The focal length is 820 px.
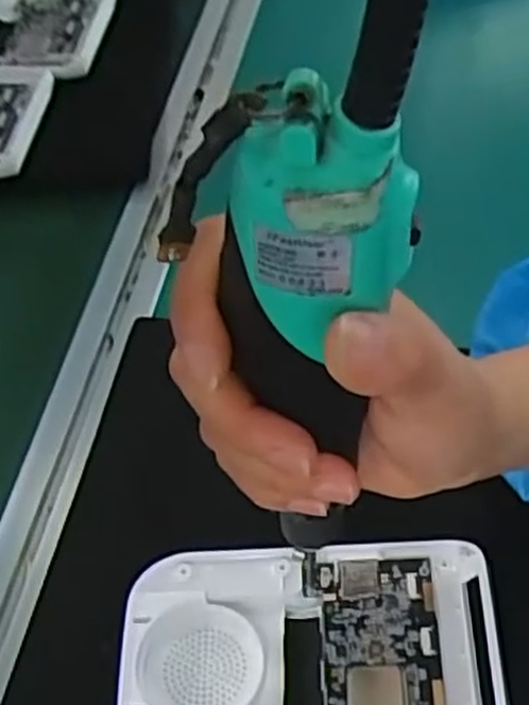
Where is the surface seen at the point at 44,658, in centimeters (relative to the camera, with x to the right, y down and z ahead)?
(-10.0, 13.9, 36.5)

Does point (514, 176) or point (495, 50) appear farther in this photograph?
point (514, 176)

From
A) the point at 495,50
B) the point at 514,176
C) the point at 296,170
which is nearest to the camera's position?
the point at 296,170

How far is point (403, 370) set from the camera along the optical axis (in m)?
0.197

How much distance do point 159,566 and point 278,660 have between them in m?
0.066

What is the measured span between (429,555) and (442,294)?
647mm

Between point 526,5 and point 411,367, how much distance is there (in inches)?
23.54

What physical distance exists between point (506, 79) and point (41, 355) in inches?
18.35

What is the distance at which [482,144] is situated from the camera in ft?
2.648

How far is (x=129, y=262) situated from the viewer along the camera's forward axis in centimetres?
51.0

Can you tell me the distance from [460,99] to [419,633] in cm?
54.6

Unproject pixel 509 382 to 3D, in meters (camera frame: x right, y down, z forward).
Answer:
(0.085, 0.011, 0.281)

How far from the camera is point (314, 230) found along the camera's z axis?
0.180 meters

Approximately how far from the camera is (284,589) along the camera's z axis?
35.1cm

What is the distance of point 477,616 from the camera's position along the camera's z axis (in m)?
0.336

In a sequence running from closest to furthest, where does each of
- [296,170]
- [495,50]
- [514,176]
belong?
1. [296,170]
2. [495,50]
3. [514,176]

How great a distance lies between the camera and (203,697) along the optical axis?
334mm

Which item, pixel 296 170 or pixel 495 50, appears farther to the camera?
pixel 495 50

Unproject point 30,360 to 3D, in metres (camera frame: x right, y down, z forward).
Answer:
(-0.174, 0.008, 0.633)

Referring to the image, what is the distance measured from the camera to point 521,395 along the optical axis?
0.281 metres

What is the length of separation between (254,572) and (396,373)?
0.186 meters

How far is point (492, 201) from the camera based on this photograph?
875mm
